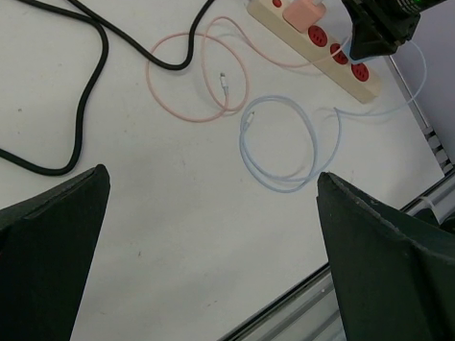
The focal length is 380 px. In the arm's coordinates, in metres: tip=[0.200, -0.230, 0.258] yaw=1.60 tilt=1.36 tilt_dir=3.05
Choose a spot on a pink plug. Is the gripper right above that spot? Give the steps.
Pink plug: pixel (301, 13)
Going straight down, the gripper lands at: (88, 251)
Error right in the image ~ 0.220 m
Error up in the image ~ 0.329 m
Image right, in the arm's axes = (cos(yaw), sin(yaw)) = (cos(1.60), sin(1.60)) = (-0.029, 1.000)
Image up, in the arm's axes = (-sin(yaw), cos(yaw)) = (-1.000, -0.029)
Move = error right * image right + error up * image up = 0.220 * (-0.029, 1.000) + 0.329 * (-1.000, -0.029) = (-0.335, 0.210) m
Goal = tip + move = (0.200, -0.230) + (-0.335, 0.210) = (-0.135, -0.020) m
Length of the move = sqrt((-0.335)**2 + 0.210**2) = 0.395 m
Lined up (within 0.02 m)? 0.395 >= 0.02, so no
